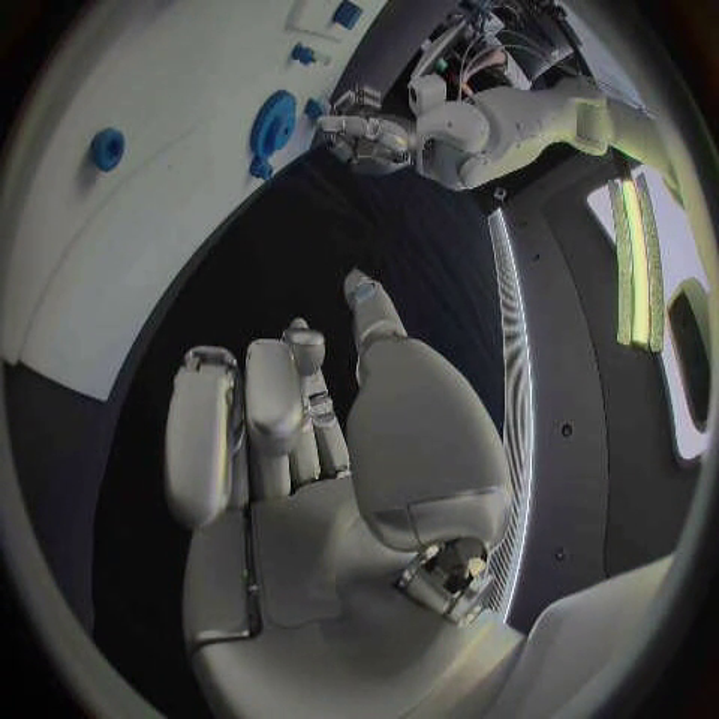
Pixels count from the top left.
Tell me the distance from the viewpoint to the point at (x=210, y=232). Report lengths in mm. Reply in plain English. Measured from the camera, the point at (x=210, y=232) is 168 millimetres away.
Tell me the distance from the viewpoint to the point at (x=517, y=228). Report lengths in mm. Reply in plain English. Measured from the camera, the point at (x=517, y=228) is 1750 millimetres away.
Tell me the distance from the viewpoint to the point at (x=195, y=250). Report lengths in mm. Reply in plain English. Measured from the camera, the point at (x=195, y=250) is 158 millimetres away.
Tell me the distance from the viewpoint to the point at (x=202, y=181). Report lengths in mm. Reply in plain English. Measured from the camera, the point at (x=202, y=181) is 111 millimetres away.
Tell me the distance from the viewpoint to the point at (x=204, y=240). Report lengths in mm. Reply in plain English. Measured from the camera, the point at (x=204, y=240) is 164 millimetres away.
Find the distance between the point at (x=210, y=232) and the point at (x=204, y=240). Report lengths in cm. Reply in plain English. A string stretched from the point at (x=210, y=232) to the point at (x=204, y=240) would measure 1.0 centimetres.
